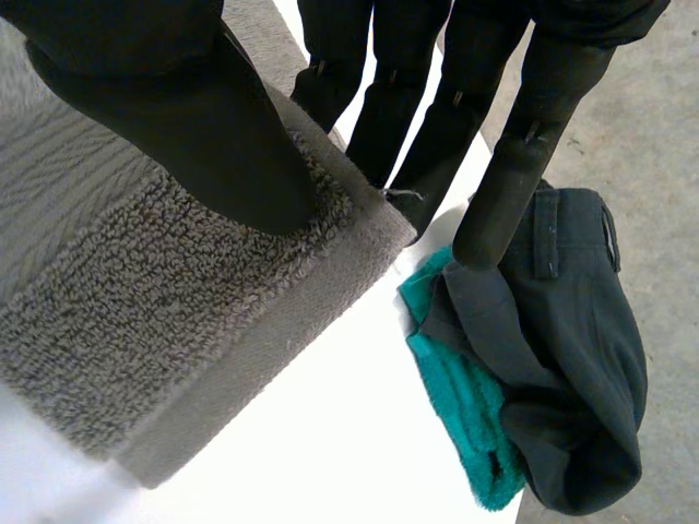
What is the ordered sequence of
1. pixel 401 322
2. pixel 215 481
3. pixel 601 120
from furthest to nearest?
pixel 601 120, pixel 401 322, pixel 215 481

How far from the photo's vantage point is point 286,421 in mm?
228

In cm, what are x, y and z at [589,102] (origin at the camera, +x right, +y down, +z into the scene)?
(32.2, -20.7, 56.4)

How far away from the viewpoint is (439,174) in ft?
0.426

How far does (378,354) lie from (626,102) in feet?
1.619

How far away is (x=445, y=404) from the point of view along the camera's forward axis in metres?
0.319

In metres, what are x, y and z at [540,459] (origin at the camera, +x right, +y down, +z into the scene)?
(0.126, 0.131, 0.278)

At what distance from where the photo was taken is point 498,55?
0.384 feet

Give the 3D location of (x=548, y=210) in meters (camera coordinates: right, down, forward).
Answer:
(0.124, -0.030, 0.262)

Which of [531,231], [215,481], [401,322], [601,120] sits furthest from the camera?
[601,120]

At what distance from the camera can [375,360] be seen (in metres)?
0.294

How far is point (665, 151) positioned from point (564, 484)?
47.2 centimetres

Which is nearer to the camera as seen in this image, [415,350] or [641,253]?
[415,350]

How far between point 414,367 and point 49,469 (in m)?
0.231

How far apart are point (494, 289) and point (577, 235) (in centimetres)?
5.9

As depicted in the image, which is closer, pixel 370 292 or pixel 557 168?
pixel 370 292

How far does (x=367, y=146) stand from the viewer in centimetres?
13.5

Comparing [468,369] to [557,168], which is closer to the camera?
[468,369]

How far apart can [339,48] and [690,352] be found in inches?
28.27

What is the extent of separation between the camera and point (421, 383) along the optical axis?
322mm

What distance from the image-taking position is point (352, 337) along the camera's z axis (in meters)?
0.285

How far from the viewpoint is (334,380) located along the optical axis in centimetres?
26.2

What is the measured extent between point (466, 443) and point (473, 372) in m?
0.053
